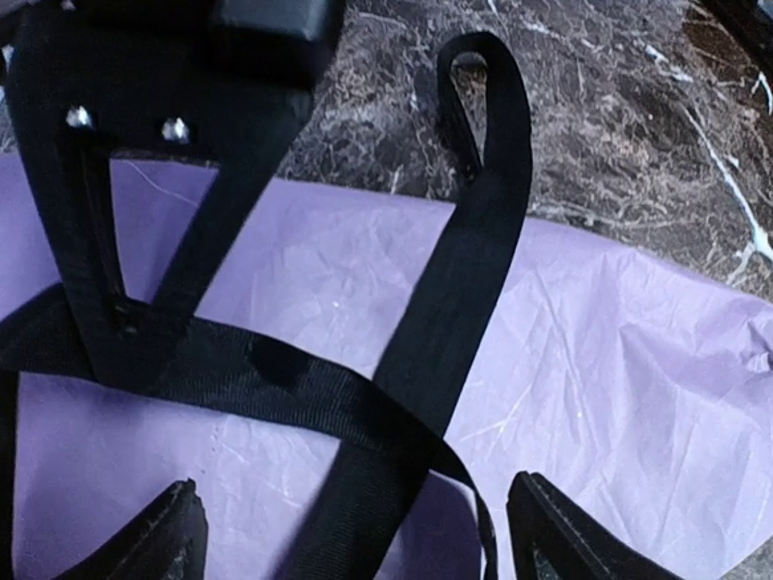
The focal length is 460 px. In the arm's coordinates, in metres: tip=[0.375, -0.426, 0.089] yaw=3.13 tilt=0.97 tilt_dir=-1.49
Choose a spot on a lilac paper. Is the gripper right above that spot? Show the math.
Lilac paper: at (626, 381)
Going straight down, the gripper lands at: (370, 505)
Error right in the image: about 0.086 m
Error up in the image: about 0.030 m
Image right, in the arm's axes = (cos(yaw), sin(yaw)) = (cos(3.13), sin(3.13)) = (-1.000, 0.012)
Image up, in the arm's axes = (-sin(yaw), cos(yaw)) = (-0.012, -1.000)
Move = error right * image right + error up * image up = 0.086 * (-1.000, 0.012) + 0.030 * (-0.012, -1.000) = (-0.086, -0.029) m
Target = tip + move = (0.375, -0.426) + (-0.086, -0.029) = (0.289, -0.455) m
Length of the move = sqrt((-0.086)^2 + (-0.029)^2) = 0.091 m
Lined up (within 0.02 m)? 0.091 >= 0.02, so no
